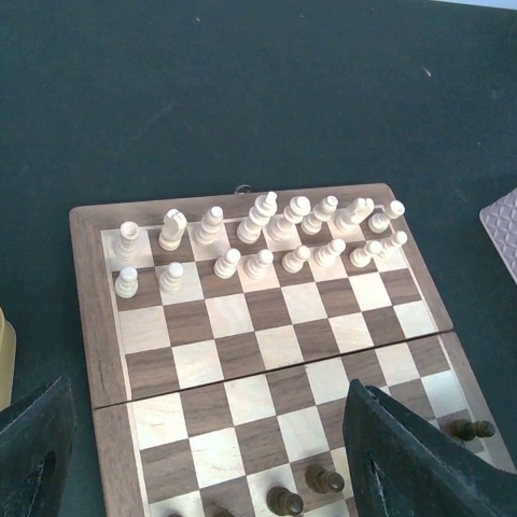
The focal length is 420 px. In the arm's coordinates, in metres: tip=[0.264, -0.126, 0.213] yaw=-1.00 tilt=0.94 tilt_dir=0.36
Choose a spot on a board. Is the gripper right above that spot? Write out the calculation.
Board: pixel (153, 344)
Where the gripper would land: (132, 447)
Offset right in the image ≈ 0.009 m
Offset up in the image ≈ 0.063 m
Image right, in the arm's axes = (cos(yaw), sin(yaw)) = (cos(-1.00), sin(-1.00)) = (0.540, -0.841)
Image up, in the arm's axes = (-sin(yaw), cos(yaw)) = (0.841, 0.540)
Move = offset right × image right + offset up × image up = 0.009 × (0.540, -0.841) + 0.063 × (0.841, 0.540) = (0.058, 0.026) m
Target = tip + move = (0.264, -0.126) + (0.058, 0.026) = (0.322, -0.100) m
Distance to move = √(0.058² + 0.026²) = 0.064 m
Lined up (within 0.02 m)? 0.064 ≥ 0.02, so no
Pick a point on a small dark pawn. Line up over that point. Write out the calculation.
Small dark pawn: pixel (463, 430)
Where the gripper would land: (132, 447)
Offset right in the image ≈ 0.234 m
Offset up in the image ≈ 0.014 m
Image right, in the arm's axes = (cos(yaw), sin(yaw)) = (cos(-1.00), sin(-1.00)) = (0.540, -0.841)
Image up, in the arm's axes = (-sin(yaw), cos(yaw)) = (0.841, 0.540)
Move = offset right × image right + offset up × image up = 0.234 × (0.540, -0.841) + 0.014 × (0.841, 0.540) = (0.138, -0.189) m
Target = tip + move = (0.264, -0.126) + (0.138, -0.189) = (0.402, -0.315) m
Distance to move = √(0.138² + (-0.189)²) = 0.234 m
Lined up already (within 0.02 m)? 0.234 ≥ 0.02, so no
